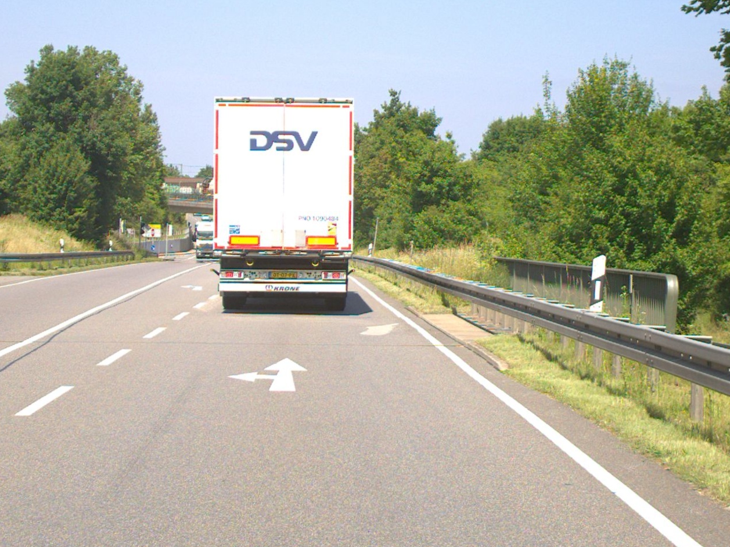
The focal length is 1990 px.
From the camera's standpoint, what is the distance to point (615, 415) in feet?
53.1

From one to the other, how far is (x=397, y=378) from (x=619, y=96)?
27.0m

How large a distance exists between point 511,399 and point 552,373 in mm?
2710

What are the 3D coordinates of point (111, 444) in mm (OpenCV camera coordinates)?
(-1767, 1186, 13848)

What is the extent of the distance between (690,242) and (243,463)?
32035 mm

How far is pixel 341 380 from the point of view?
65.6ft

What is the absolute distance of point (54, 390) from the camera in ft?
60.3

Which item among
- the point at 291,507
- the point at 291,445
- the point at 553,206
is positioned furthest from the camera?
the point at 553,206

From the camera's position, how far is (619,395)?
714 inches

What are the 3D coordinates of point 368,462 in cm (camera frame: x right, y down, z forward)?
(2, 121, 1283)

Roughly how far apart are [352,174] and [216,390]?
678 inches

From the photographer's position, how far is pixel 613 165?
45.8 meters

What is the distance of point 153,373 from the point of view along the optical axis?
20245 mm

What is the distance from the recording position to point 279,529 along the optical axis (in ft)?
32.8

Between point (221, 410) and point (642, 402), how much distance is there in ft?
11.9

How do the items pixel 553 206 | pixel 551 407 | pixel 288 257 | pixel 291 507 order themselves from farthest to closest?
pixel 553 206
pixel 288 257
pixel 551 407
pixel 291 507

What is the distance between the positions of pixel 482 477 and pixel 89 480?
2.40m

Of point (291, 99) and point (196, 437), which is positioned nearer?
point (196, 437)

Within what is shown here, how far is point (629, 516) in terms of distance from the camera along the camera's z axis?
10.7 m

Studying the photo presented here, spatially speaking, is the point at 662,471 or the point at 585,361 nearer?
the point at 662,471

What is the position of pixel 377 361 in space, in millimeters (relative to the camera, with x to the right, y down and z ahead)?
(147, 1020, 23150)

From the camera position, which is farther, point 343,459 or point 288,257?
point 288,257

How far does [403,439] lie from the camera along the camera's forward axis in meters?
14.5
